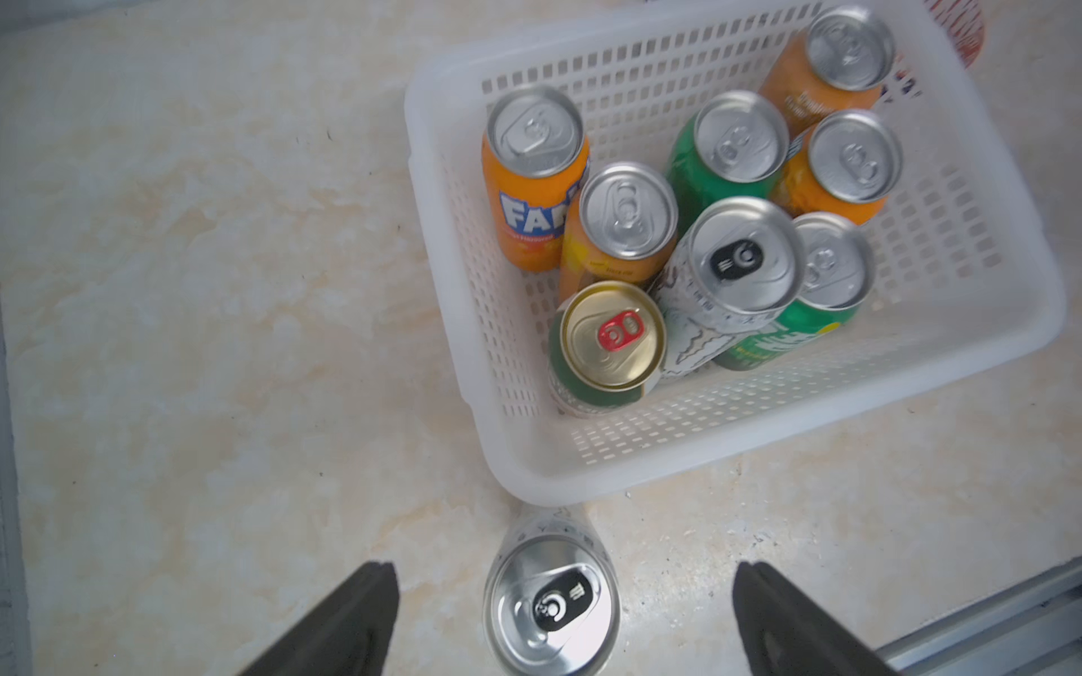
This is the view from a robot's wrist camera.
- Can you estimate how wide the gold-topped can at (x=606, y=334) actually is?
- 2.3 inches
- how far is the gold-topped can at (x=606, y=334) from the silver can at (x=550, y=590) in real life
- 4.2 inches
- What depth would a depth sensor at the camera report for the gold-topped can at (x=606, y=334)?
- 7.5 inches
